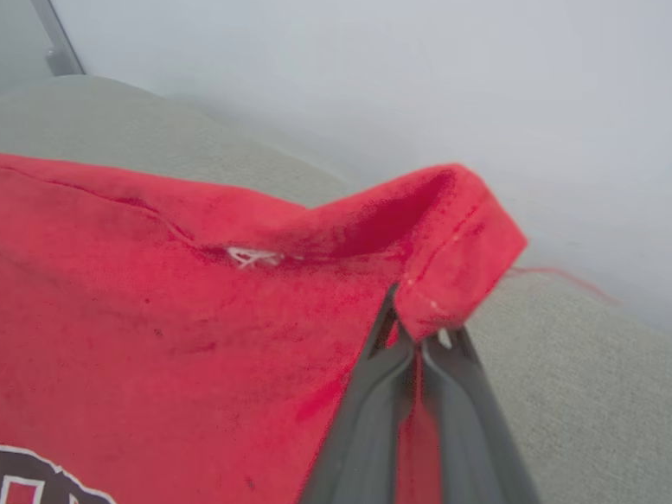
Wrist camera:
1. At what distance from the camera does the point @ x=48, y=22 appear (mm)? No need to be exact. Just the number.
975
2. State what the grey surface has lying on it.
A red cloth
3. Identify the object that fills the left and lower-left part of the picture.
It is a piece of red fabric with a dark and white design at its lower edge.
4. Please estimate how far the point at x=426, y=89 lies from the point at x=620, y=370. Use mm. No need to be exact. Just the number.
377
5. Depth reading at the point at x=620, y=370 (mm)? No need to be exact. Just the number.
293
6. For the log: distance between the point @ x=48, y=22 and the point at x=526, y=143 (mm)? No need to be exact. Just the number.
1017
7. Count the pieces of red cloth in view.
One
